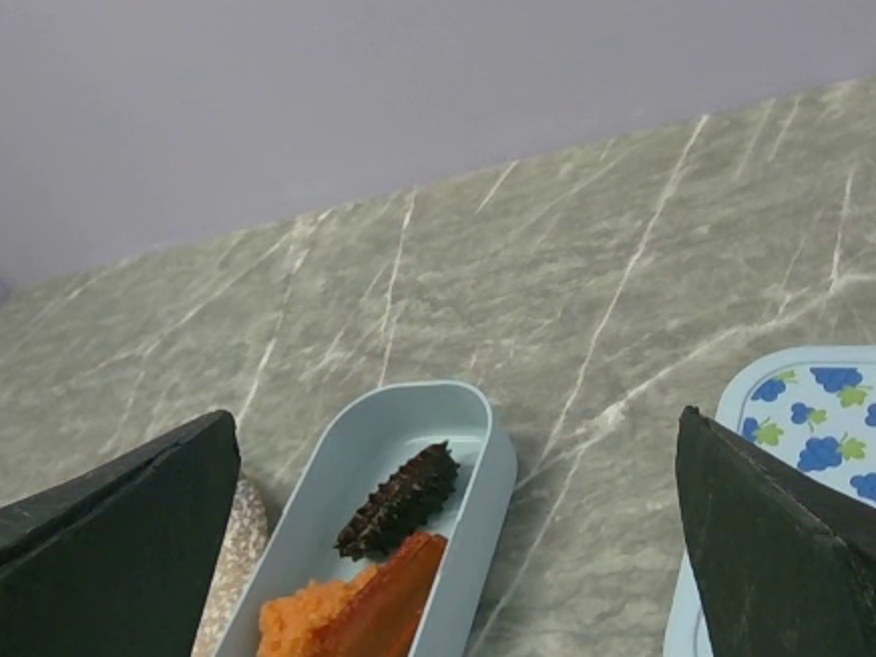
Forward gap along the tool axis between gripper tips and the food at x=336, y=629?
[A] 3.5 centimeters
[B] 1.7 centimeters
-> [A] 3.5 centimeters
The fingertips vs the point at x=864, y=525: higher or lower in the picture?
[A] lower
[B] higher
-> [B] higher
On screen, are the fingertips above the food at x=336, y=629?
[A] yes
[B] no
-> [A] yes
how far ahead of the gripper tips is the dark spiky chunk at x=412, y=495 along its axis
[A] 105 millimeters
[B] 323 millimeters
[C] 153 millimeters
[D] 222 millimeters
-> [A] 105 millimeters
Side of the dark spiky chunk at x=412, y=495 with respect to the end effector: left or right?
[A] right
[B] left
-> [B] left
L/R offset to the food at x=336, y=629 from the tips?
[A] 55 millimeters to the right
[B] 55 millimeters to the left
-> [B] 55 millimeters to the left
